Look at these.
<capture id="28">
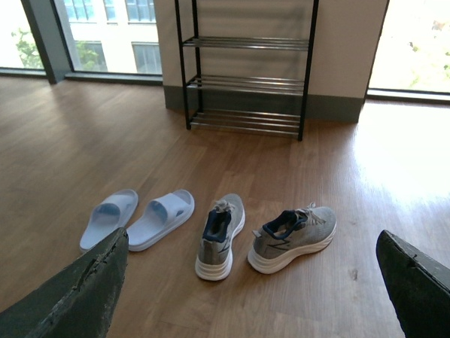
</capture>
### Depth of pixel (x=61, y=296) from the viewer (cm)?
7 centimeters

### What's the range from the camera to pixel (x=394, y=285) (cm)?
9 centimeters

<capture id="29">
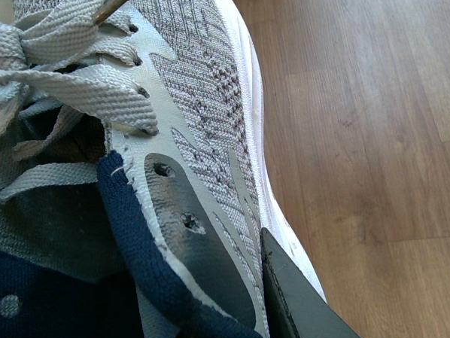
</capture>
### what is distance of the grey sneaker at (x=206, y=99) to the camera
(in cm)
10 centimeters

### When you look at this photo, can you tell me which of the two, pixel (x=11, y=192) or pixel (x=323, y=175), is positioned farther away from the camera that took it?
pixel (x=323, y=175)

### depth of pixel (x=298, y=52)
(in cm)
58 centimeters

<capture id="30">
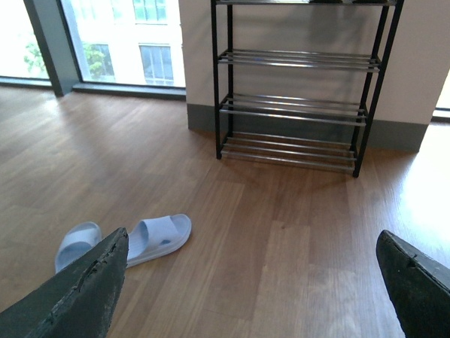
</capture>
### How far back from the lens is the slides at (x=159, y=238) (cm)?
72 centimeters

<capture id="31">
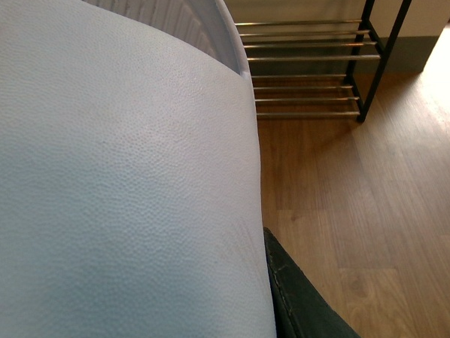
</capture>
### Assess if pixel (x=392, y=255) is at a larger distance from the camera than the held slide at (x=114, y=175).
yep

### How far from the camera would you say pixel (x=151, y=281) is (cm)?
6 centimeters

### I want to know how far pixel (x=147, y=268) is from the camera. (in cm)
6 centimeters

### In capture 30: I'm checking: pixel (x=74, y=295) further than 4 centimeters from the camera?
yep

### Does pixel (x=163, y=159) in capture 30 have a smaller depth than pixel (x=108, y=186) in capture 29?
nope

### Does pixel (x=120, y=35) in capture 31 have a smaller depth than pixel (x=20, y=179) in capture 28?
yep

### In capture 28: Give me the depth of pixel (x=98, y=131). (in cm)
136 centimeters

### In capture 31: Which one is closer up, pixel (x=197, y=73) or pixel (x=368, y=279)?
pixel (x=197, y=73)

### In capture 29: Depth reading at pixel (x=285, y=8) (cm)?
62 centimeters

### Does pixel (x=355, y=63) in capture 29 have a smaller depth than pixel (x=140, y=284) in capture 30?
yep

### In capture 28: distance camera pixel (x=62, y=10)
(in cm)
199 centimeters

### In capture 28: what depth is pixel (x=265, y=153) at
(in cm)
115 centimeters

